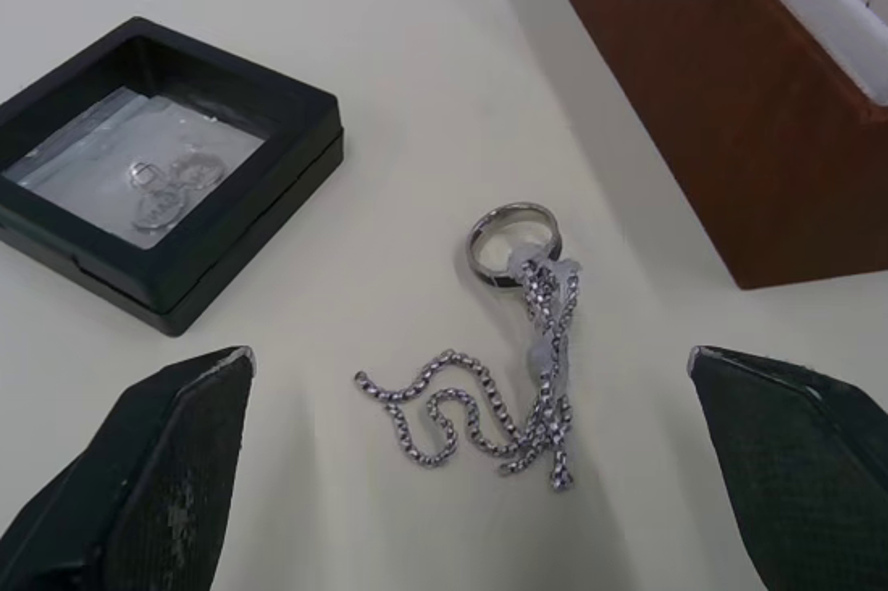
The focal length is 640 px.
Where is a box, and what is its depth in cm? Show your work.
Position in the image: (50, 173)
Edges: (39, 260), (230, 54)
Span in pixels = √((230 − 39)² + (260 − 54)²) = 281 px
Real span ≈ 7.1 cm
Distance = focal length × real span ÷ span in pixels = 640 × 7.1 ÷ 281 = 16.2 cm
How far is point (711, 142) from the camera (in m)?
0.15
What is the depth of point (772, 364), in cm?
8.5
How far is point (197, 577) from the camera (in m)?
0.08
